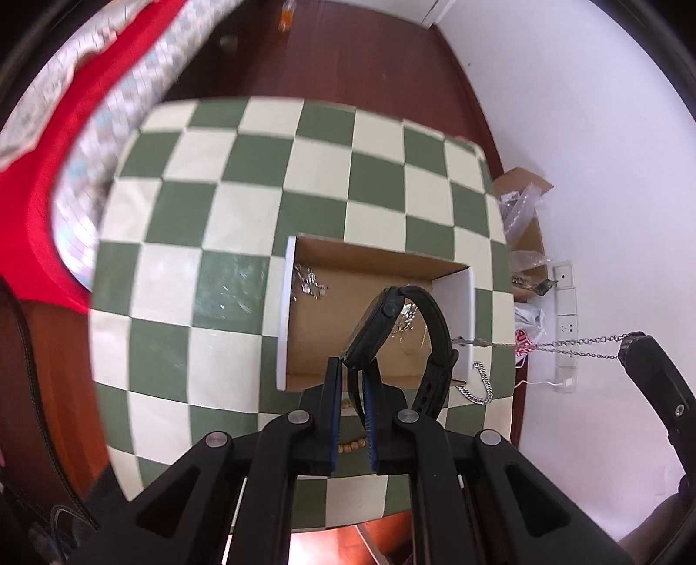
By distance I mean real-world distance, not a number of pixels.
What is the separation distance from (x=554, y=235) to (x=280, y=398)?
3.239 ft

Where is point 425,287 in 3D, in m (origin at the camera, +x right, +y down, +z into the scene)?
(0.090, -0.009, 0.311)

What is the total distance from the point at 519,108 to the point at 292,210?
3.929 feet

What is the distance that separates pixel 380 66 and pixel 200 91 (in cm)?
84.5

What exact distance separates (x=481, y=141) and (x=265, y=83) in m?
1.02

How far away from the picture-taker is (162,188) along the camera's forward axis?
232 mm

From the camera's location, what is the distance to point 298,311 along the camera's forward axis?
0.26 m

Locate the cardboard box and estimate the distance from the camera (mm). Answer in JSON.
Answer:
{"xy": [463, 313], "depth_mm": 253}

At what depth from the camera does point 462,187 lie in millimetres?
359

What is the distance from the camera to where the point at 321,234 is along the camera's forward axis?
283 millimetres

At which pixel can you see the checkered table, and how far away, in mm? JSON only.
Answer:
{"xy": [226, 183], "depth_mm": 257}

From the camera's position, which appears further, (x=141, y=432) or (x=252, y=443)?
(x=141, y=432)

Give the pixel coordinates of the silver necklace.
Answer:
(591,340)

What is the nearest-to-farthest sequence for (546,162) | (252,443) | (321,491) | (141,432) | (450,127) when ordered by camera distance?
(252,443) → (141,432) → (321,491) → (546,162) → (450,127)

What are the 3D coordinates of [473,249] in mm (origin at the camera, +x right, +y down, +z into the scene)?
(176, -65, 347)

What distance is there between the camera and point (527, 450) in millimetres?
745

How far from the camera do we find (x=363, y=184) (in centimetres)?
30.6

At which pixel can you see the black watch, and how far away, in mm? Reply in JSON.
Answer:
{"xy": [379, 326], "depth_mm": 105}

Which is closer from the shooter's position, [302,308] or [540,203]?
[302,308]

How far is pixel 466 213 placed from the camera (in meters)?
0.35

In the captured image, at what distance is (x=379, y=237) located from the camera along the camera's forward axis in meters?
0.30
